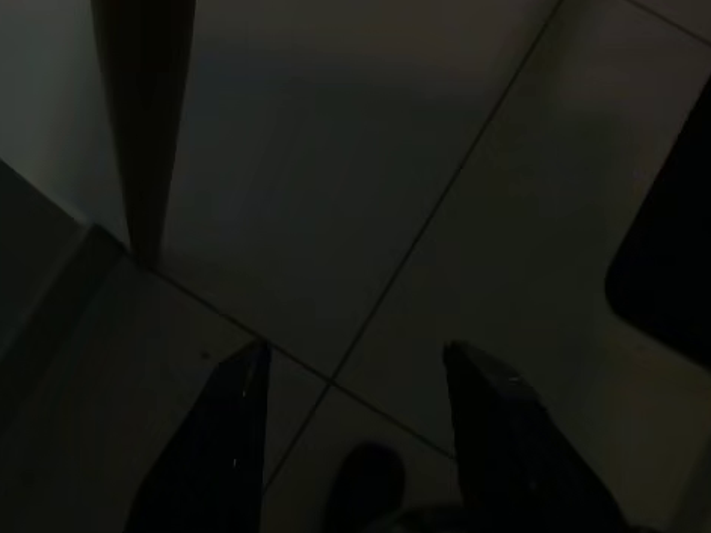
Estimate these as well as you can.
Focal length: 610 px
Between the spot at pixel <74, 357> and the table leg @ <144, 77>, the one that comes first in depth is the table leg @ <144, 77>.
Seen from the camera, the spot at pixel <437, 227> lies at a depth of 68.2 centimetres.
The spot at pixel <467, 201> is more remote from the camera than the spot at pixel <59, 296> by 11.5 centimetres.
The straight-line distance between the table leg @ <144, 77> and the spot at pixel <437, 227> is 42.7 centimetres.
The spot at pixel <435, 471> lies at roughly 62.4 centimetres from the camera.
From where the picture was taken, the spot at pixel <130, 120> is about 34.9 centimetres away.
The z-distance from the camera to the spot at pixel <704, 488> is 64.3 centimetres.
